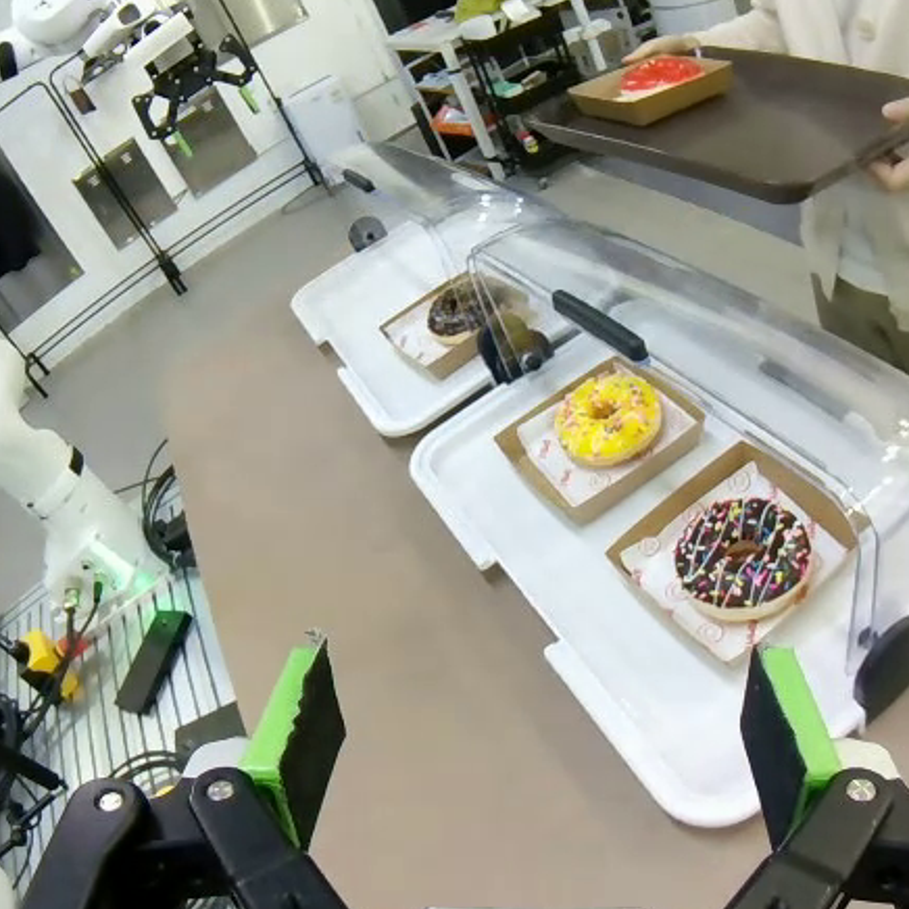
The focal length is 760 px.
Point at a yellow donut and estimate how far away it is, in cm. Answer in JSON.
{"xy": [609, 420], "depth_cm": 63.3}
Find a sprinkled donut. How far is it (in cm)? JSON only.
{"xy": [743, 555], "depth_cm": 48.8}
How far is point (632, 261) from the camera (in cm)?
51.0
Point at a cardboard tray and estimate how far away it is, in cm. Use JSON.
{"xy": [507, 438], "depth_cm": 67.2}
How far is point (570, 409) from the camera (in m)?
0.659
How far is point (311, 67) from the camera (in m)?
3.718
